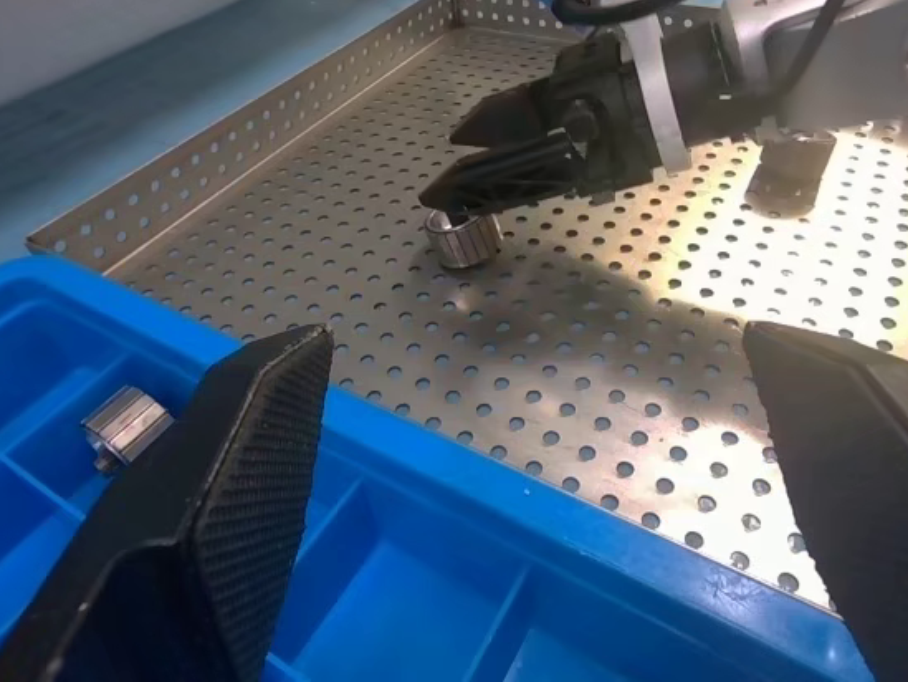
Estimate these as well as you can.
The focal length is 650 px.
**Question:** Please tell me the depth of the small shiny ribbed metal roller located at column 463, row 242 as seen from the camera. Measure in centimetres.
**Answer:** 32 cm

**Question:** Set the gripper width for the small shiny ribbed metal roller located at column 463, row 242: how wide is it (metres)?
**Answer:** 0.04 m

